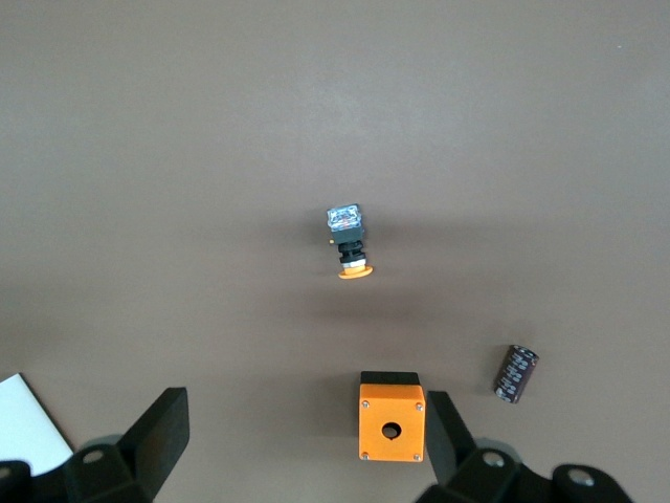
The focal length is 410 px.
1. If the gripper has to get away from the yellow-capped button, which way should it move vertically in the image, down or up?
down
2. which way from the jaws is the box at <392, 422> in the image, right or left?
right
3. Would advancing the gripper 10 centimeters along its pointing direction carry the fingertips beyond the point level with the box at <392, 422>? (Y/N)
N.
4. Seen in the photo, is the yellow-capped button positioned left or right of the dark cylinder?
left
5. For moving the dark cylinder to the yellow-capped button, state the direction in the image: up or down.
up
